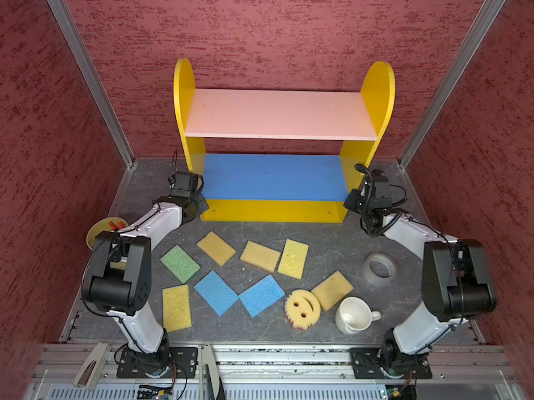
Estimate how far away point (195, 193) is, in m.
0.80
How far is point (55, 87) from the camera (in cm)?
81.3
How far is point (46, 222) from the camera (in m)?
0.77
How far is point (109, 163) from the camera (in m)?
1.12
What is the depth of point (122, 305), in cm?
47.9
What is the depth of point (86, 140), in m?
0.96
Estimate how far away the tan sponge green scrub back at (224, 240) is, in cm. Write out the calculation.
Edge pixels: (210, 230), (237, 251)
Real size ≈ 12.0 cm
Size in the image = √((237 − 210)² + (251 − 230)²) = 34 px
Focal length ≈ 290 px
Depth = focal length × real size / size in the image = 290 × 12.0 / 34 = 102.4 cm
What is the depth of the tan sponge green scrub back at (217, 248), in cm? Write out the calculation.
Edge pixels: (205, 236), (229, 260)
Real size ≈ 11.6 cm
Size in the image = √((229 − 205)² + (260 − 236)²) = 34 px
Depth = focal length × real size / size in the image = 290 × 11.6 / 34 = 98.9 cm
